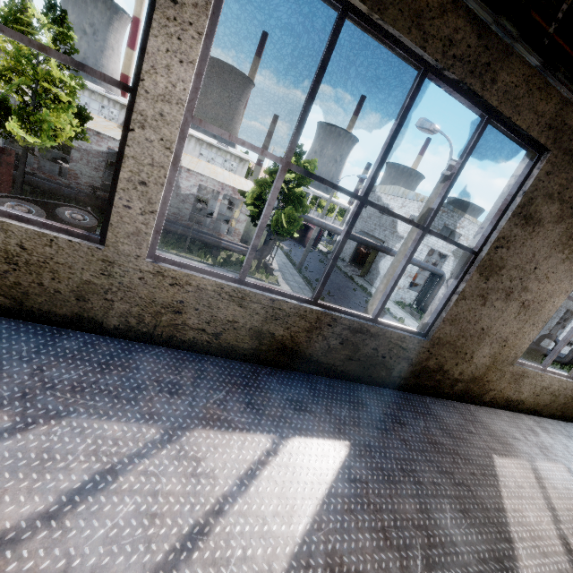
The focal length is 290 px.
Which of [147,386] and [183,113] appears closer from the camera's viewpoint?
[183,113]

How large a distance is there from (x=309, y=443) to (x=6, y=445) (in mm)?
2216

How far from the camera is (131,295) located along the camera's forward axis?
282 cm

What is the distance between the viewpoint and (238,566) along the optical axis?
5.47ft

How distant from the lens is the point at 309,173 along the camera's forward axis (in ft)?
9.21

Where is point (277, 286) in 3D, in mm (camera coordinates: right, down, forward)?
(-619, 33, 20859)

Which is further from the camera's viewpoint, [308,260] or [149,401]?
[308,260]

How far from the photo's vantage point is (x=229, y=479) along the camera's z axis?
6.91 ft

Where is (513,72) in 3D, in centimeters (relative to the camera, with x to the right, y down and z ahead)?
(222, -209, 280)

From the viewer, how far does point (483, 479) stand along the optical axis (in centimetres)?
325

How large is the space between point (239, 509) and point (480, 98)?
13.7ft

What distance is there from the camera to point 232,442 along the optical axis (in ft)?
7.85

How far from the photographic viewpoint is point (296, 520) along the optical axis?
203 centimetres

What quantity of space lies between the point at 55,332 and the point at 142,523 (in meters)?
1.95

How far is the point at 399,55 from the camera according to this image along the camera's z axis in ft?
8.63

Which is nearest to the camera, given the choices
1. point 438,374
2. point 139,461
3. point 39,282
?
point 139,461

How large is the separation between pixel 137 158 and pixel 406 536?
3.73 meters

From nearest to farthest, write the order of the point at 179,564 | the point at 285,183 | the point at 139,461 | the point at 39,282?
the point at 179,564, the point at 139,461, the point at 39,282, the point at 285,183

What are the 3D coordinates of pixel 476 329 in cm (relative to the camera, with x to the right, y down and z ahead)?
(278, 62, 418)

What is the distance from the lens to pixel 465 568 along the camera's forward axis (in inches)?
86.9

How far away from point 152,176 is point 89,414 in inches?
76.6

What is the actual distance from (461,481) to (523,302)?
268 centimetres

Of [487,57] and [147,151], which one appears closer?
[147,151]
